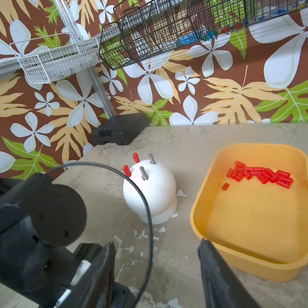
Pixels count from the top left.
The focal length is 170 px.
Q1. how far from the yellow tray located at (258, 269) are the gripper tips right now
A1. 20.9 centimetres.

